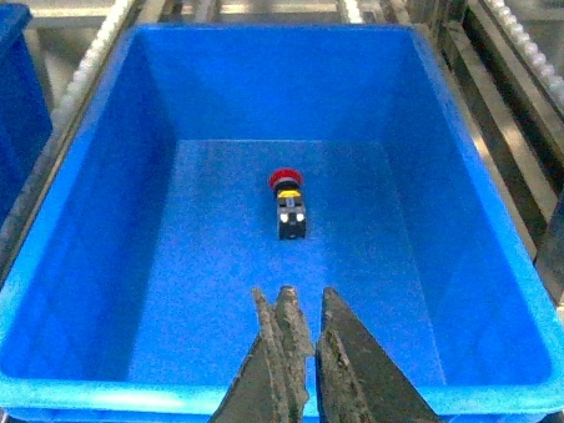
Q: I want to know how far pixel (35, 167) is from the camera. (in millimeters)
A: 603 mm.
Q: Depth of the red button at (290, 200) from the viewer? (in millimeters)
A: 566 mm.
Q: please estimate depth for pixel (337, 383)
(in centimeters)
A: 8.1 cm.
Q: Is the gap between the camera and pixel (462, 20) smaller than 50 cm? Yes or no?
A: No.
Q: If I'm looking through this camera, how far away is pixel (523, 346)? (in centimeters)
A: 31.2 cm.
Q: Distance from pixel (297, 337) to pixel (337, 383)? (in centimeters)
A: 1.0 cm.
